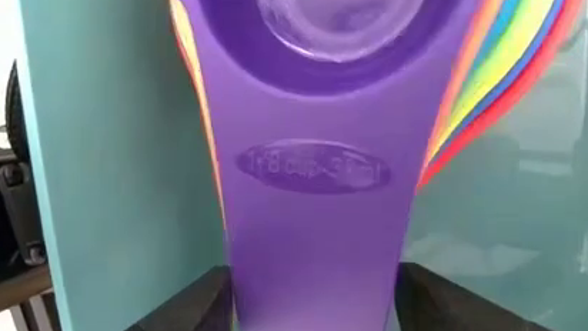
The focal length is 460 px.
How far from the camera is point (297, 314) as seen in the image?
9.7 cm

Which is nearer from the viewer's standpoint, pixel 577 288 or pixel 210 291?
pixel 210 291

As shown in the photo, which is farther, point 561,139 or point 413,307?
point 561,139

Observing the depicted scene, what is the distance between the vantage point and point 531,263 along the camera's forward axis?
156 mm

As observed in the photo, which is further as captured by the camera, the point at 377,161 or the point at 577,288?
the point at 577,288

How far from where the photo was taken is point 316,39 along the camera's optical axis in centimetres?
7.4

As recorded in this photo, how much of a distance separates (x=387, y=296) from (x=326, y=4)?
5.5 centimetres

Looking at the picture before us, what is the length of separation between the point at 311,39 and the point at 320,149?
17 millimetres

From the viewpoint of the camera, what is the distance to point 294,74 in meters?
0.074

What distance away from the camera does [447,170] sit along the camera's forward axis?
15.8cm

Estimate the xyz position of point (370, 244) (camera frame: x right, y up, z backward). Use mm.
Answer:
(14, -15, -85)

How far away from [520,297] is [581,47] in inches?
3.23

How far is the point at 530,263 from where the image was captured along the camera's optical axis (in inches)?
6.16

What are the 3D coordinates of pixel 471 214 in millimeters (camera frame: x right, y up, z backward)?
(60, -17, -159)

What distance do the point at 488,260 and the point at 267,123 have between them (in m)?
0.116

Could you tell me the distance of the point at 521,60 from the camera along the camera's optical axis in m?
0.088

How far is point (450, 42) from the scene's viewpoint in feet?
0.217
